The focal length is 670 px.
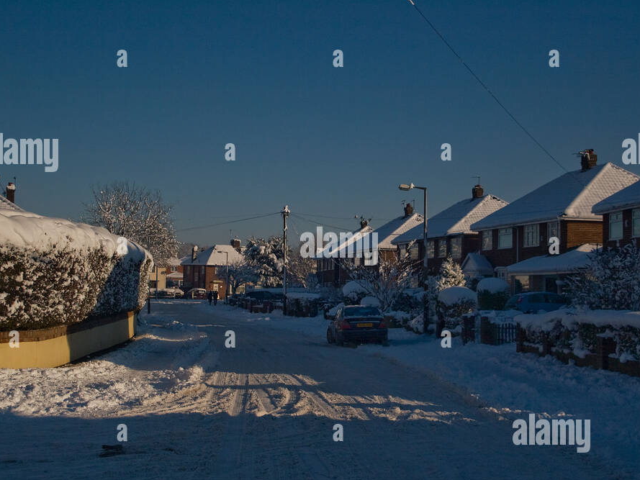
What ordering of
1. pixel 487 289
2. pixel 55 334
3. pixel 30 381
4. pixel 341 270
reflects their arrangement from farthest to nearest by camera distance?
pixel 341 270 → pixel 487 289 → pixel 55 334 → pixel 30 381

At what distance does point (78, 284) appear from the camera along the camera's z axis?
16.1 metres

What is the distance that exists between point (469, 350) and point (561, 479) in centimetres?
1431

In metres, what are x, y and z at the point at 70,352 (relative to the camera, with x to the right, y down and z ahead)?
(-6.28, 2.83, 16.91)

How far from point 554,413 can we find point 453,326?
17.7 metres

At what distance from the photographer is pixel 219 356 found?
69.7ft

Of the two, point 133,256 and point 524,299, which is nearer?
point 133,256

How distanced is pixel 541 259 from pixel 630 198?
865cm

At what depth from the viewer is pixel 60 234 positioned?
1494 cm

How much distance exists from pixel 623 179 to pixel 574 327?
29.3 metres

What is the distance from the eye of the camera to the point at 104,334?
67.4 ft

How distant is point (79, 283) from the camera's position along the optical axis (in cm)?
1618

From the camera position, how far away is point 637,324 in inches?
527

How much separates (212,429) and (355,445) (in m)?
2.45

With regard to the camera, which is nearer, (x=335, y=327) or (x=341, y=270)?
(x=335, y=327)

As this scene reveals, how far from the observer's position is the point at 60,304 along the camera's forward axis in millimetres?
15364

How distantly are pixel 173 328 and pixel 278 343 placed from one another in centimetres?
1016

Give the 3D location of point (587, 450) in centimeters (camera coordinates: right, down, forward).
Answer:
(346, 272, 844)

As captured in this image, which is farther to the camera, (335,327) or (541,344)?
(335,327)

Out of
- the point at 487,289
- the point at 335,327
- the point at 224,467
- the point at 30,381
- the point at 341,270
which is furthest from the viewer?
the point at 341,270

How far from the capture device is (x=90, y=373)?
1522cm

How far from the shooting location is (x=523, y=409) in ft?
37.0

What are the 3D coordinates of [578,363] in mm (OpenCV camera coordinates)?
(6233, 2966, 15850)
